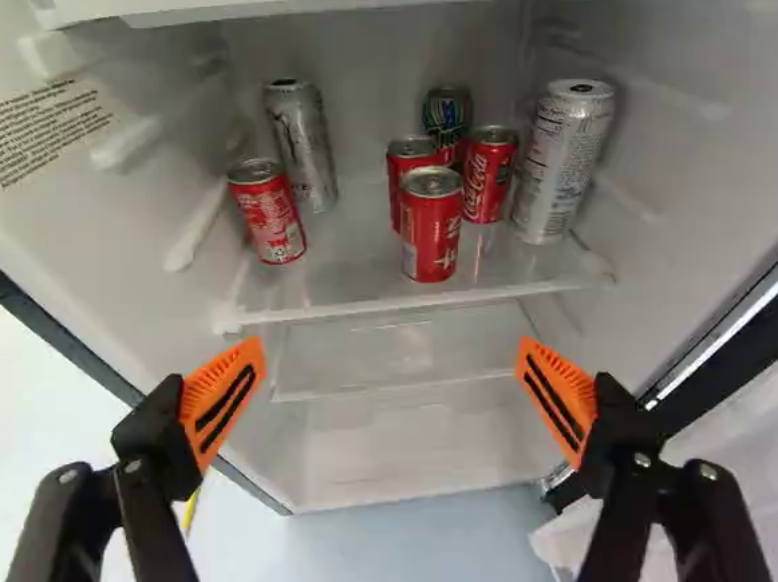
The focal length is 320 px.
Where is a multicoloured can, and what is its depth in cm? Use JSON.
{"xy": [492, 150], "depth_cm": 34.0}
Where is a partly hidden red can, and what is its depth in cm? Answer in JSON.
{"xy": [429, 193], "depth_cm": 26.7}
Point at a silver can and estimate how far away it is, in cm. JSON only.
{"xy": [575, 110], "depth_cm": 26.9}
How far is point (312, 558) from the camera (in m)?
0.46
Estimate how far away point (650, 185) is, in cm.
26.6
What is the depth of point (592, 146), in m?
0.28
